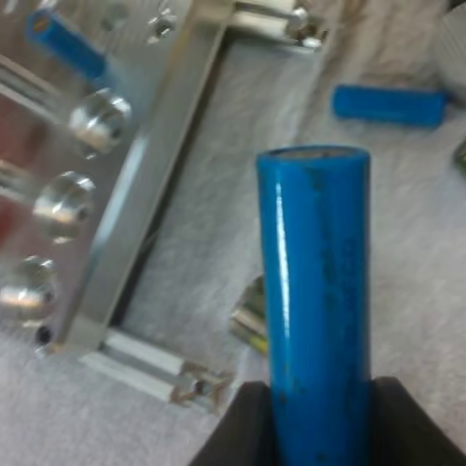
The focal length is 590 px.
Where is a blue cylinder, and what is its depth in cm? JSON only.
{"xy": [46, 29], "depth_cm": 30.4}
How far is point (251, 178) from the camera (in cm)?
35.8
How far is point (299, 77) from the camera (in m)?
0.361
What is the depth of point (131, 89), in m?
0.329
